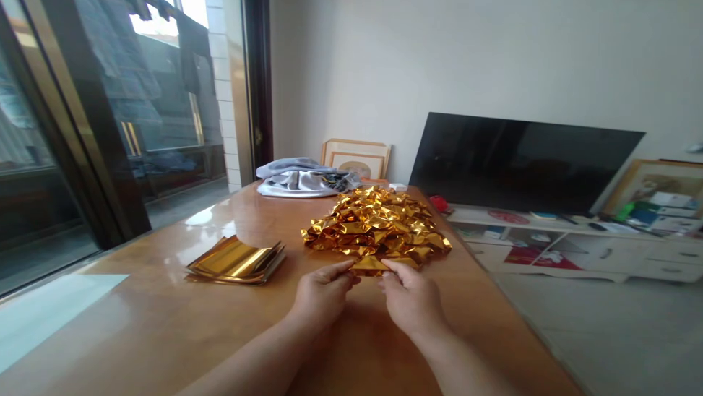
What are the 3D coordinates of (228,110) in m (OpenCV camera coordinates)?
(-0.721, -0.680, 1.364)

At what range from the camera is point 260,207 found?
62.85 inches

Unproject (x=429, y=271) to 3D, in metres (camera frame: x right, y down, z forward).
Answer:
(0.180, 0.224, 0.529)

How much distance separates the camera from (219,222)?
259.5cm

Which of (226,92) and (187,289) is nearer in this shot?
(187,289)

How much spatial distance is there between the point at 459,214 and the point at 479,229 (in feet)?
0.85

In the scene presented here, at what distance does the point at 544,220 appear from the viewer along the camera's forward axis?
1489 mm

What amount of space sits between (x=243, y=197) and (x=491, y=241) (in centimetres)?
176.3

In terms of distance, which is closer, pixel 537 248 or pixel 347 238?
pixel 347 238

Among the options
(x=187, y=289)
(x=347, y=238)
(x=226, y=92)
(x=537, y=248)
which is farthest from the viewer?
(x=537, y=248)

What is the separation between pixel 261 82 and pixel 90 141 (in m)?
0.95

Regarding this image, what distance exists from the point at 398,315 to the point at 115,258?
586mm

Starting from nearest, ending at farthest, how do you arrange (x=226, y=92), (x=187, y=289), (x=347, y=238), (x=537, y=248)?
(x=187, y=289)
(x=347, y=238)
(x=226, y=92)
(x=537, y=248)

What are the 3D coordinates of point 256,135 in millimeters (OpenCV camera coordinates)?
(-562, -494, 1372)

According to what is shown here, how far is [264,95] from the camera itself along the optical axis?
4.281 feet

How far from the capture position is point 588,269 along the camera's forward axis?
1.61 m

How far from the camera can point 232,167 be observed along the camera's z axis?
1572mm

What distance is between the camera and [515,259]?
1.61 meters

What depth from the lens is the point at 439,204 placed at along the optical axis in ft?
4.81

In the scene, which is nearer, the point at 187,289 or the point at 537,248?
the point at 187,289

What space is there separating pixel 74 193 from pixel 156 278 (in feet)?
1.95

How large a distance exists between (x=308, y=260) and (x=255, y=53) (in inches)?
54.51

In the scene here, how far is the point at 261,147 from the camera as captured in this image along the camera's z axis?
1452 mm
